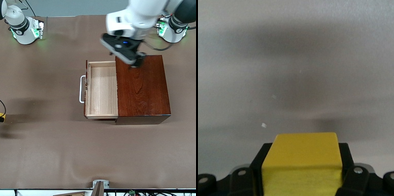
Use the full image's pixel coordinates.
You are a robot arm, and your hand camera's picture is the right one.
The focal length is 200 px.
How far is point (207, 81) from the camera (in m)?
0.197
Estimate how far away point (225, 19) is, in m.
0.181
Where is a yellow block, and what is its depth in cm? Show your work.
Location: (301, 165)
Endpoints: (262, 167), (342, 167)
Size in pixels = 342 − 262 = 80 px
True size ≈ 4.9 cm
Depth = focal length × true size ÷ size in pixels = 200 × 4.9 ÷ 80 = 12.3 cm
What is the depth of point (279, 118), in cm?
20.4
